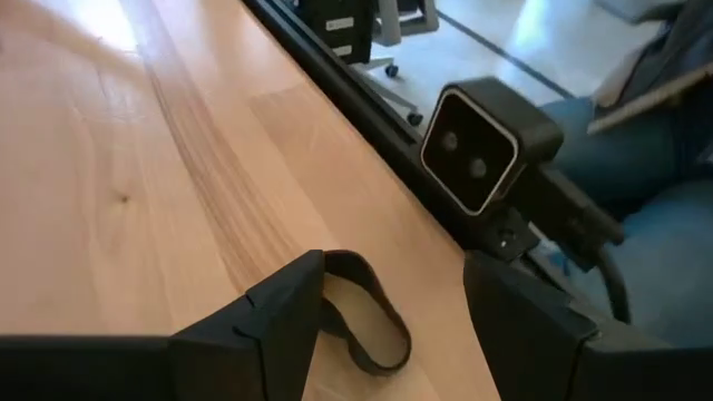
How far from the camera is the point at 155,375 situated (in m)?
0.04

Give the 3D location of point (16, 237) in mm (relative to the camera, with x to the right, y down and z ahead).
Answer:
(-147, 14, 153)

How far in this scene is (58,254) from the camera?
14.9 centimetres

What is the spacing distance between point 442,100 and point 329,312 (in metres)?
0.10

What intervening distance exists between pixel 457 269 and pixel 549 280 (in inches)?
1.55

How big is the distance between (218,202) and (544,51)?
238.2cm

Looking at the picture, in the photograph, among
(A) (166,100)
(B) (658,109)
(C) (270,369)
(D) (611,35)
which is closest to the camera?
(C) (270,369)

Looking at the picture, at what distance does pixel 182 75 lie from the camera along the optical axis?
0.24 meters

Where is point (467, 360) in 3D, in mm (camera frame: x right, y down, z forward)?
(41, 59, 136)

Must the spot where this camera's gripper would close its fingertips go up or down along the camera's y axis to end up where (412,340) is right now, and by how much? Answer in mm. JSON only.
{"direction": "down", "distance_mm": 34}

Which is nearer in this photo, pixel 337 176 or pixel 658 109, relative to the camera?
pixel 337 176

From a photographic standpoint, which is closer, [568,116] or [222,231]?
[222,231]

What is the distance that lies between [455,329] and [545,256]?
55mm

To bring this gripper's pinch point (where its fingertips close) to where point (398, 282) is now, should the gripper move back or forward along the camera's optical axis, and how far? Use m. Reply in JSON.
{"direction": "forward", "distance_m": 0.045}

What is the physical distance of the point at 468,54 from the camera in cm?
198.4

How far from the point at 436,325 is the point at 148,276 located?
0.388 ft

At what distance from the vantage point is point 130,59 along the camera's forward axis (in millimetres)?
250

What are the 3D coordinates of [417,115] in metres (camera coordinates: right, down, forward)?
(0.241, -0.373, 1.513)

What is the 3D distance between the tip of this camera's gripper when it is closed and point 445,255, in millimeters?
64

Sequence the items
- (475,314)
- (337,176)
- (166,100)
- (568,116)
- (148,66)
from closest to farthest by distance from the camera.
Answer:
(475,314) < (337,176) < (166,100) < (148,66) < (568,116)

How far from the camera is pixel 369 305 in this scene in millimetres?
143

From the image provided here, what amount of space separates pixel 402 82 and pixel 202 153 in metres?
1.65

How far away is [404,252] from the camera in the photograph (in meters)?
0.17

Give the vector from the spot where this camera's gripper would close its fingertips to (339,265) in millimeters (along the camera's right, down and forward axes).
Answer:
(-19, 6, 39)

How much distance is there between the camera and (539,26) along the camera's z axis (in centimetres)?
230.8

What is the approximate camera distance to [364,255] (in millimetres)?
162

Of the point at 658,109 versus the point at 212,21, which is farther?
the point at 658,109
